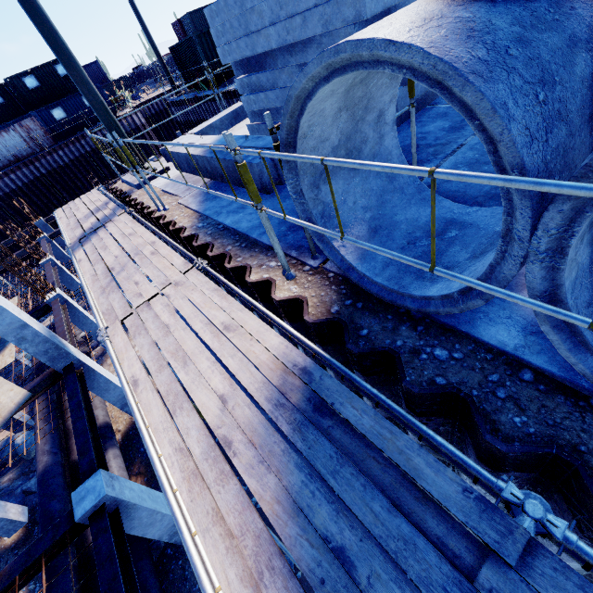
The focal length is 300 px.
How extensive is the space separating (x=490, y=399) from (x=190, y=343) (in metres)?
2.58

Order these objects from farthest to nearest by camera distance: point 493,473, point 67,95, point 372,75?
point 67,95
point 372,75
point 493,473

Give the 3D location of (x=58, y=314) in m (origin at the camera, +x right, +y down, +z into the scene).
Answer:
(-9.03, 0.69, 11.27)

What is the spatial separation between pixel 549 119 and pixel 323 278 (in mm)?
1968

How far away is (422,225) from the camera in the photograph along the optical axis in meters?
2.74

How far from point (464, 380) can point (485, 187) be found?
7.39 ft

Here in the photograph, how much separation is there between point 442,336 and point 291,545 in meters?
1.59

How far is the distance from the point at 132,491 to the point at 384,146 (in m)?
7.83

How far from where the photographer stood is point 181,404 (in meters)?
2.53

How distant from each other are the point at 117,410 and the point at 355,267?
1298cm

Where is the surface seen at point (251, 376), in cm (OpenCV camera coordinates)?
(-38, 68, 251)

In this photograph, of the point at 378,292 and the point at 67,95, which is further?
the point at 67,95

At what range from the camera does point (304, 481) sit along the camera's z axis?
182 cm

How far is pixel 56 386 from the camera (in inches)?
518

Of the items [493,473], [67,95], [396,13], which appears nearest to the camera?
[396,13]

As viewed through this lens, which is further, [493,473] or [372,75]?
[372,75]

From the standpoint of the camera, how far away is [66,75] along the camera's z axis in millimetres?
27047

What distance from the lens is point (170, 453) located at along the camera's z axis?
2.27 meters

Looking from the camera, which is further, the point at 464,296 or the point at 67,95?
the point at 67,95

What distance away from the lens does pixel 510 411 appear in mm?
1670

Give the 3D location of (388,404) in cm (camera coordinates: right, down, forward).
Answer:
(63, 74, 204)

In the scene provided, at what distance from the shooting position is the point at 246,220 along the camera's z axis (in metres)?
4.25

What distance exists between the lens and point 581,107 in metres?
1.28
